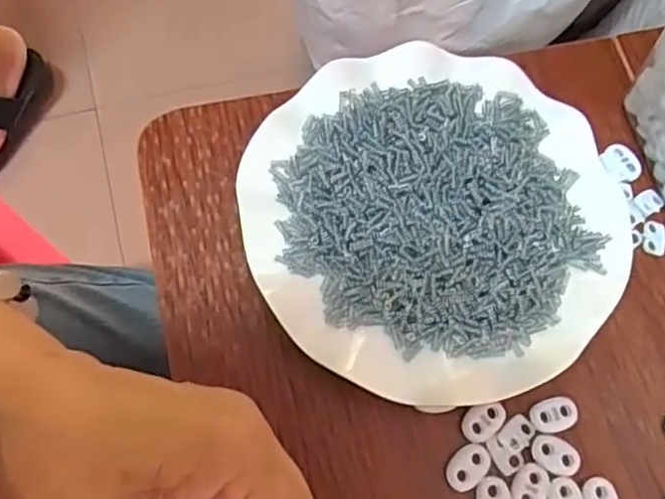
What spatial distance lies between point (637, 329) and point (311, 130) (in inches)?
7.68

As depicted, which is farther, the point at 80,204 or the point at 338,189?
the point at 80,204

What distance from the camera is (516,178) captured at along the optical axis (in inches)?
12.81

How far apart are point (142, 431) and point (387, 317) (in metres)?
0.14

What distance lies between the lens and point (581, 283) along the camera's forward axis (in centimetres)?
31.0

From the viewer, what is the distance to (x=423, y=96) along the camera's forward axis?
340 mm

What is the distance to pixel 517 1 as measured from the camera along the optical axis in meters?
0.68

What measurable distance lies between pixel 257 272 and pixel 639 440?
0.653 feet

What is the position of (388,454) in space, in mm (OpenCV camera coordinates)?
(26, 95, 297)

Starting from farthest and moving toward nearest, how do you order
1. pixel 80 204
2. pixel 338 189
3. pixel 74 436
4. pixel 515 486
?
pixel 80 204 > pixel 338 189 > pixel 515 486 > pixel 74 436

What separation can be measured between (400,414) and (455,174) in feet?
0.40

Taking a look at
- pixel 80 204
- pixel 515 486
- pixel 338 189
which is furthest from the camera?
pixel 80 204

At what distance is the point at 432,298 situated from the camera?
12.00 inches

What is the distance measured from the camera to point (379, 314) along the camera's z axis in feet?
1.00

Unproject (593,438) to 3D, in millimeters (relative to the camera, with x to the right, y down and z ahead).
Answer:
(124, 90, 302)

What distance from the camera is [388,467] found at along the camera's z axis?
0.29m

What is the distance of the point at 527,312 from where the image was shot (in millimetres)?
302

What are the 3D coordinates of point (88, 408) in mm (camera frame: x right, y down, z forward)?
(-74, 48, 195)

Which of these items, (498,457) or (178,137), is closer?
(498,457)

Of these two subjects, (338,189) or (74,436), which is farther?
(338,189)

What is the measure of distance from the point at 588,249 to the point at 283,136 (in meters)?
0.16

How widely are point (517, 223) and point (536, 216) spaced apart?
0.01 metres

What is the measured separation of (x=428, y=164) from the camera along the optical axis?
329mm
